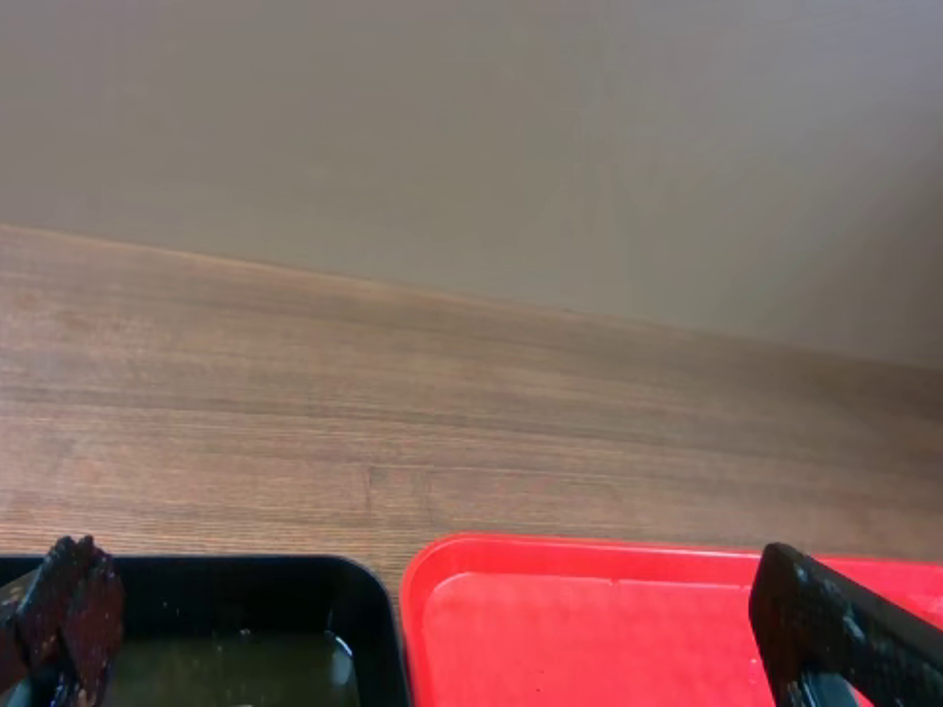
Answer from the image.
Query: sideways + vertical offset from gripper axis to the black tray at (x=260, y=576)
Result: left by 7.0 cm, down by 12.2 cm
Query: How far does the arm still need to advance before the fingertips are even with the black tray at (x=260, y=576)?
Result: 12.1 cm
